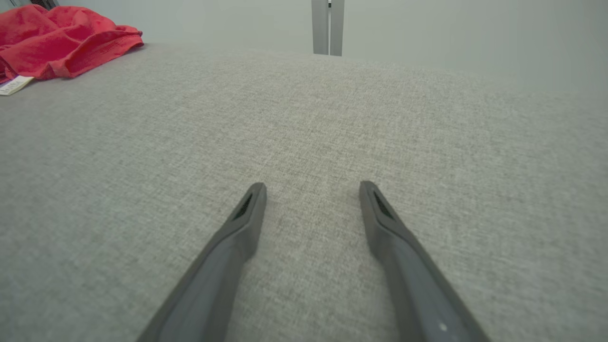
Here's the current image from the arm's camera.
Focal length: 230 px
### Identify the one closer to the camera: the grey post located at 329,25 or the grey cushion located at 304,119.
the grey cushion

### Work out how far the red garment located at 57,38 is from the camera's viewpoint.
10.4 inches

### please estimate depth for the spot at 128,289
3.2 inches

